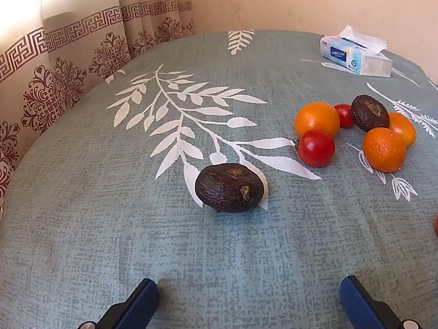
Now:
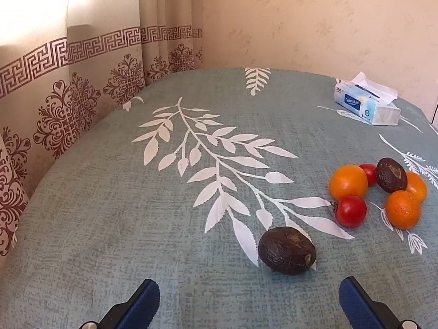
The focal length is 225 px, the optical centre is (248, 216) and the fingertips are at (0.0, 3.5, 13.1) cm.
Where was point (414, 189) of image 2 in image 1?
[400, 130]
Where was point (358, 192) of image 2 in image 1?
[326, 128]
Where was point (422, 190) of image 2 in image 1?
[409, 131]
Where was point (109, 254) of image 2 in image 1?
[70, 208]
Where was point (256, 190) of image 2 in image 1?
[215, 135]
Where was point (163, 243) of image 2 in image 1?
[117, 192]
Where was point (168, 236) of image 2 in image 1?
[122, 185]
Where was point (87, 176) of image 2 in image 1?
[63, 145]
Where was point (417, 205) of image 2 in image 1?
[402, 145]
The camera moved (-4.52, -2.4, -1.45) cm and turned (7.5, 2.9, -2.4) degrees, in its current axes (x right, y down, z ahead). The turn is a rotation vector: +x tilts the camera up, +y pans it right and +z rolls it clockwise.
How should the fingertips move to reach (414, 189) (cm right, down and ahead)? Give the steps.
Match in image 1: (400, 130)
Lens distortion: too large to triangulate
Depth by eye ≈ 19.8 cm
Right of the camera ≈ 18.4 cm
Down from the camera ≈ -2.9 cm
Offset = (right, down, depth) − fingertips = (18.4, -2.9, 19.8) − (0.0, 3.5, 13.1) = (18.4, -6.4, 6.7) cm
If I closed now, would that point be between the fingertips? no
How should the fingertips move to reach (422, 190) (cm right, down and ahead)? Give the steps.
Match in image 1: (409, 131)
Lens distortion: too large to triangulate
Depth by eye ≈ 19.7 cm
Right of the camera ≈ 19.6 cm
Down from the camera ≈ -3.0 cm
Offset = (right, down, depth) − fingertips = (19.6, -3.0, 19.7) − (0.0, 3.5, 13.1) = (19.6, -6.5, 6.6) cm
If I closed now, would that point be between the fingertips? no
